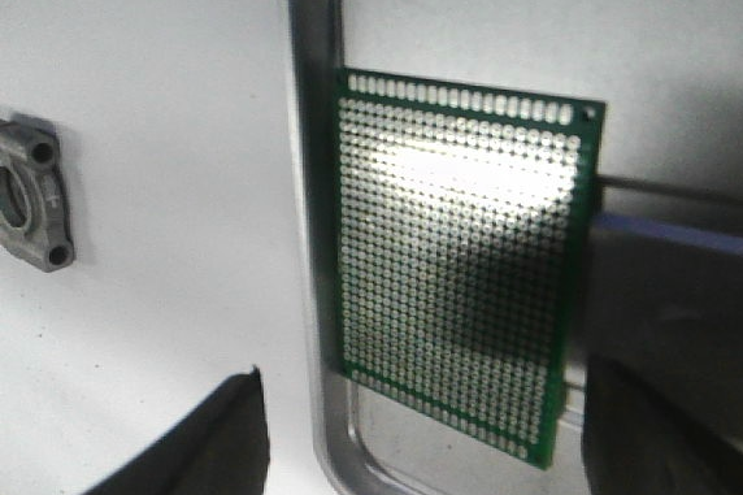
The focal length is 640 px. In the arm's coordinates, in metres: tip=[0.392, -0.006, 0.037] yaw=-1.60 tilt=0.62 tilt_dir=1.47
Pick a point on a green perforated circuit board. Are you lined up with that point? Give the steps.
Green perforated circuit board: pixel (465, 179)
Where the gripper would land, going straight down: (501, 356)
Error right in the image ≈ -0.007 m
Error up in the image ≈ 0.039 m
Image right, in the arm's axes = (cos(yaw), sin(yaw)) = (cos(-1.60), sin(-1.60)) = (-0.029, -1.000)
Image up, in the arm's axes = (-sin(yaw), cos(yaw)) = (1.000, -0.029)
Move = error right · image right + error up · image up = -0.007 · (-0.029, -1.000) + 0.039 · (1.000, -0.029) = (0.039, 0.006) m
Goal = tip + move = (0.392, -0.006) + (0.039, 0.006) = (0.431, 0.000) m
Length of the move = √(0.039² + 0.006²) = 0.039 m
Lined up (within 0.02 m)? 0.039 ≥ 0.02, so no
